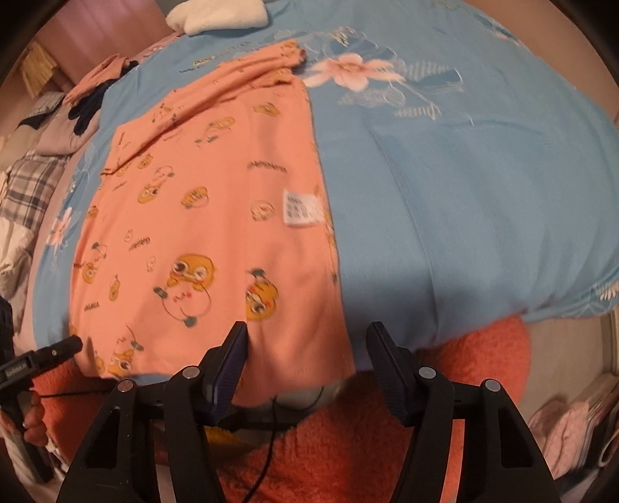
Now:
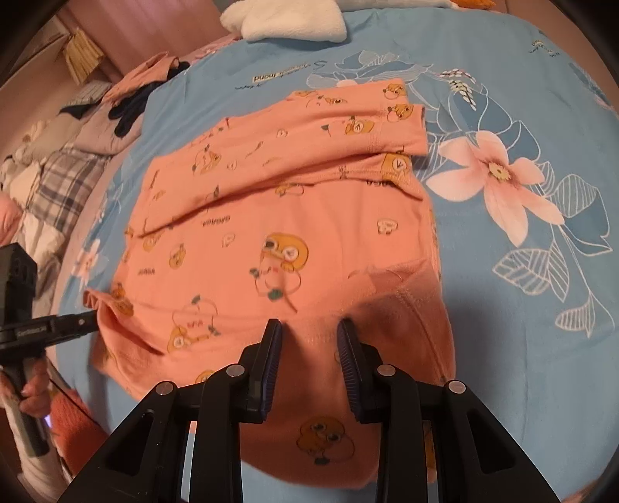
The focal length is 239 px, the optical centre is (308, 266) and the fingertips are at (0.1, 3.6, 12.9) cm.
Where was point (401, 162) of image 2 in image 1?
[284, 70]
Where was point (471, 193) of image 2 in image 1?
[324, 80]
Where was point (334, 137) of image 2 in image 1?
[245, 72]
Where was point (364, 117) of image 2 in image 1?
[266, 61]
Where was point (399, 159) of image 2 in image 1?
[283, 69]
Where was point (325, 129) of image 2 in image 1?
[242, 72]
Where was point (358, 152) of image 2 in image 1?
[258, 74]
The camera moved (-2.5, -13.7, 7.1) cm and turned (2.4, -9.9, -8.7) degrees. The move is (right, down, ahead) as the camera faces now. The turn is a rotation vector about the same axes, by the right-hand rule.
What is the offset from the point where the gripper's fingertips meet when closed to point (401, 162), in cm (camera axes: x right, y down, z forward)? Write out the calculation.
Same point in image 1: (284, 70)
Lens distortion: too large to triangulate
Depth by eye ~ 14.2 cm
Right of the camera ~ 6.3 cm
Down from the camera ~ -7.0 cm
Offset = (right, down, depth) - fingertips = (6.3, -7.0, 14.2) - (0.1, 3.6, 12.9) = (6.2, -10.6, 1.3) cm
Between the fingers? no
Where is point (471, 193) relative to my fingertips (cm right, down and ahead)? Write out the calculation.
Same point in image 1: (324, 80)
Lens distortion: too large to triangulate
Depth by eye ~ 12.5 cm
Right of the camera ~ 10.6 cm
Down from the camera ~ -4.8 cm
Offset = (right, down, depth) - fingertips = (10.6, -4.8, 12.5) - (0.1, 3.6, 12.9) = (10.5, -8.4, -0.4) cm
Between the fingers? no
